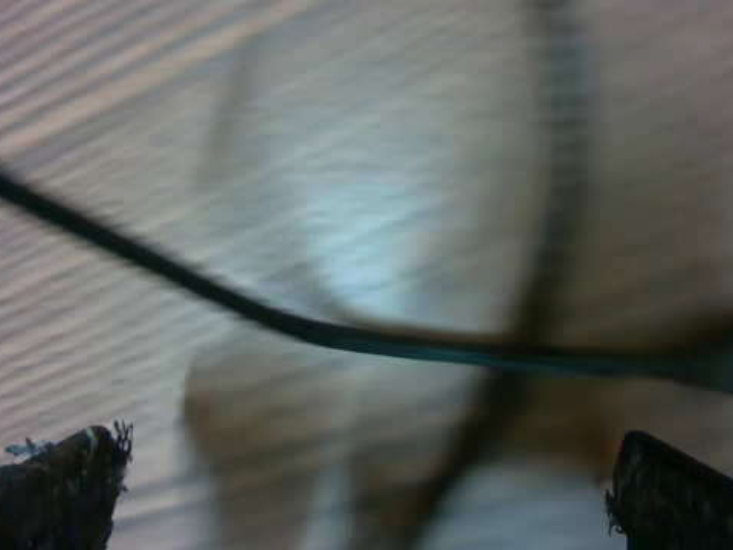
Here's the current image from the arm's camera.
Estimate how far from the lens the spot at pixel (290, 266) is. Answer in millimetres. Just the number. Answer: 113
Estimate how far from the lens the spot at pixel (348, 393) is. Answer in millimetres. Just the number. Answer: 112
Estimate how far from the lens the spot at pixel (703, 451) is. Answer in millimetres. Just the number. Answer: 98
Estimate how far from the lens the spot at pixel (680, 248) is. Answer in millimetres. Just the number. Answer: 97
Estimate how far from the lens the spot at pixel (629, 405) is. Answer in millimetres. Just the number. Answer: 100
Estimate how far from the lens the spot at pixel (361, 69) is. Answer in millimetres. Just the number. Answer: 108
